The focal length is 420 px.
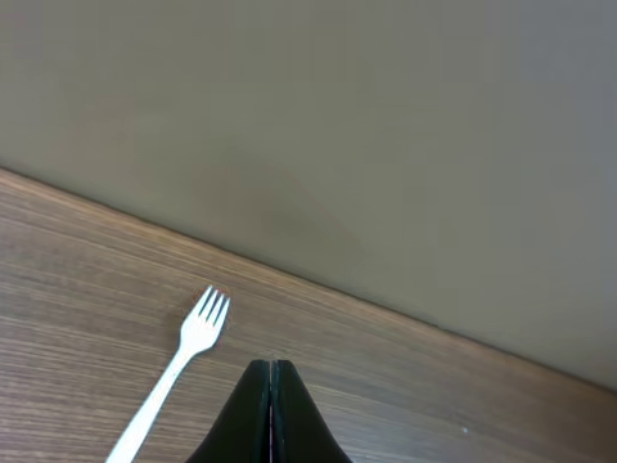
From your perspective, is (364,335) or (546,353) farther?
(546,353)

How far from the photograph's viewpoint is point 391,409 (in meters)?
0.392

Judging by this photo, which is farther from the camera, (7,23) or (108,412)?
(108,412)

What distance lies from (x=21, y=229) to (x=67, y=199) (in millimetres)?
41

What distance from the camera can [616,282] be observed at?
0.403 meters

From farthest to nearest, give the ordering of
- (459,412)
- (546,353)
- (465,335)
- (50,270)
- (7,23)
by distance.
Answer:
(546,353)
(465,335)
(459,412)
(50,270)
(7,23)

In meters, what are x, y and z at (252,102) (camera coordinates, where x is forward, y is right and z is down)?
(0.240, -0.033, -0.075)

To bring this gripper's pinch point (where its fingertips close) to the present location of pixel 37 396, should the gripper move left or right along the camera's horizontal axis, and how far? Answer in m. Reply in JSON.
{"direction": "left", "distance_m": 0.153}

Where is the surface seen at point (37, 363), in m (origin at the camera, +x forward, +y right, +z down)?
(0.243, -0.168, 0.082)

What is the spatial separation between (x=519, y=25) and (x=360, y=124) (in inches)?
3.56

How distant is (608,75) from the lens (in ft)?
0.738

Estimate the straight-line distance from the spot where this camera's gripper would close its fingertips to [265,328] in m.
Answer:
0.264

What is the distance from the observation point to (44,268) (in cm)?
27.2

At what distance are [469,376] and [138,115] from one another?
0.436 metres

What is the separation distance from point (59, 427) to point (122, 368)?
49mm

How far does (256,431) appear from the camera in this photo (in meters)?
0.062

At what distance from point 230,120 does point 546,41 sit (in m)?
0.169

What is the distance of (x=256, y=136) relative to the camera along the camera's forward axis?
263mm

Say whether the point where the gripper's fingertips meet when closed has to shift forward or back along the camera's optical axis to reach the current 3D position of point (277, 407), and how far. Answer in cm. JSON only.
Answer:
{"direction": "back", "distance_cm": 2.4}

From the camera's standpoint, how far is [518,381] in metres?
0.535

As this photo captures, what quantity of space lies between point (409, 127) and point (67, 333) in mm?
253

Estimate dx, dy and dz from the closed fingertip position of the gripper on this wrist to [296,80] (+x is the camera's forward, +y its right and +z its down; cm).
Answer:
(13.1, 0.2, -11.6)

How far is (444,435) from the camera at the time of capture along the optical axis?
1.361ft

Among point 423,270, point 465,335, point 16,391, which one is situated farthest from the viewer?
point 465,335

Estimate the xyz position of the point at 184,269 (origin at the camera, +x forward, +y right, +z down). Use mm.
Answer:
(335, -102, 31)

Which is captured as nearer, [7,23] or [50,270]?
[7,23]

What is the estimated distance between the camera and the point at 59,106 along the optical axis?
0.244m
